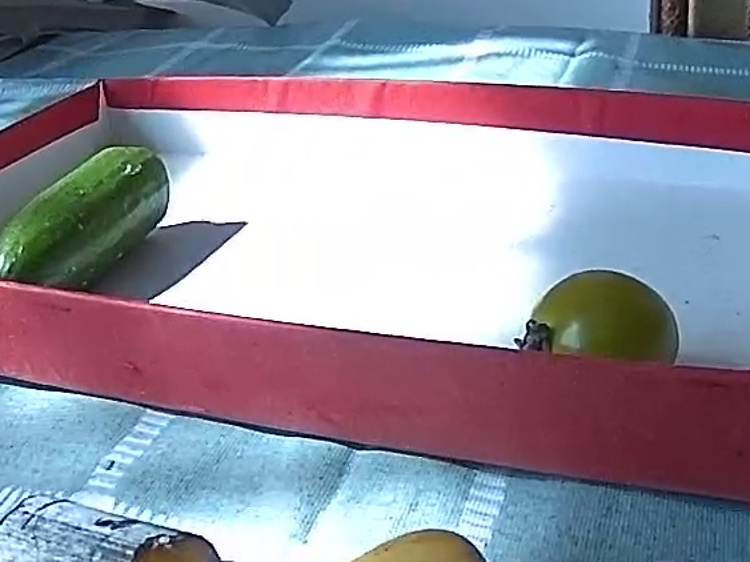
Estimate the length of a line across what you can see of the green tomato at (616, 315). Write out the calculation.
True size ≈ 3.4 cm
Opposite edges: (533, 308), (675, 320)
Apparent size = sqrt((675 - 533)^2 + (320 - 308)^2) = 143 px
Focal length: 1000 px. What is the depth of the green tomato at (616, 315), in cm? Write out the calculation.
Depth = focal length * true size / apparent size = 1000 * 3.4 / 143 = 23.8 cm
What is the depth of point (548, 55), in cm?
55.7
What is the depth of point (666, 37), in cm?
60.0
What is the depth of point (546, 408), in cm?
21.1
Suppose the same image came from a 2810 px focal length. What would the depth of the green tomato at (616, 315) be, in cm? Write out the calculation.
Depth = focal length * true size / apparent size = 2810 * 3.4 / 143 = 66.8 cm
